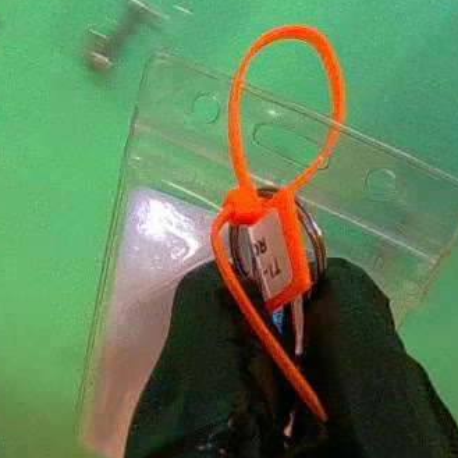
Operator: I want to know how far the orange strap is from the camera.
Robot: About 8.5 centimetres.
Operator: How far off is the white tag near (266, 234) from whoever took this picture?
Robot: About 8.2 centimetres.
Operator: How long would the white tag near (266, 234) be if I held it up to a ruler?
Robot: About 1.1 centimetres.
